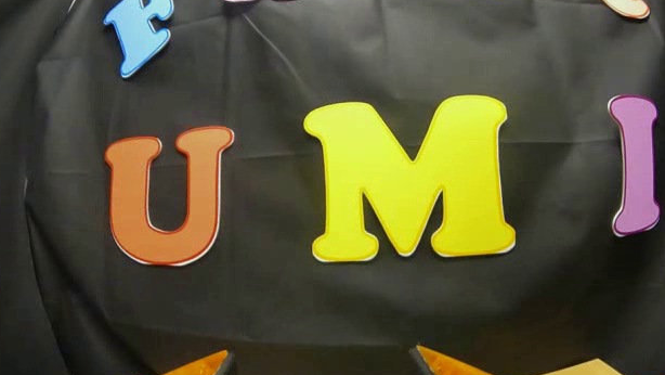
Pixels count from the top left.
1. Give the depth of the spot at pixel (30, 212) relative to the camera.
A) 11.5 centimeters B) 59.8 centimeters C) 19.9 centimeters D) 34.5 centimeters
B
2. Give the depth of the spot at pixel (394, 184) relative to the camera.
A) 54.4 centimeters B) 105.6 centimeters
A
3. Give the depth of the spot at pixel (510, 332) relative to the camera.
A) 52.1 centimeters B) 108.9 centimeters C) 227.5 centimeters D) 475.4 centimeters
A
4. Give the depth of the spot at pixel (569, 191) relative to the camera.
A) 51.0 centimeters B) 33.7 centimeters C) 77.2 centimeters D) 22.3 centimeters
A
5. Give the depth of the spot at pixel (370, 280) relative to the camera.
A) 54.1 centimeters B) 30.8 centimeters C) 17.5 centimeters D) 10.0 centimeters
A
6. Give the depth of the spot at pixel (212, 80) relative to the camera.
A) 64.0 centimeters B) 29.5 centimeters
A
